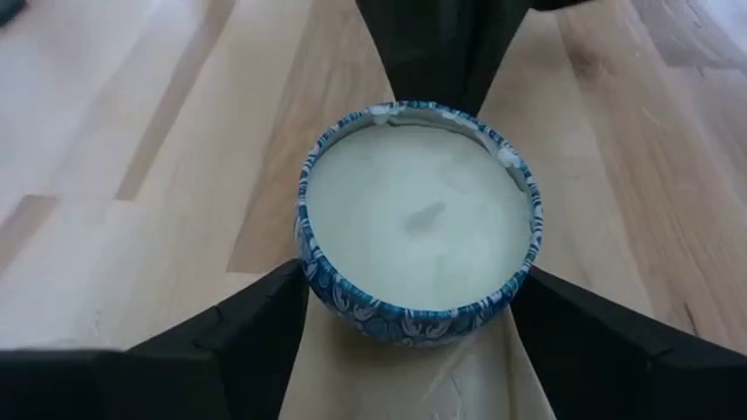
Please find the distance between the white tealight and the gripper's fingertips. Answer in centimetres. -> 2.6
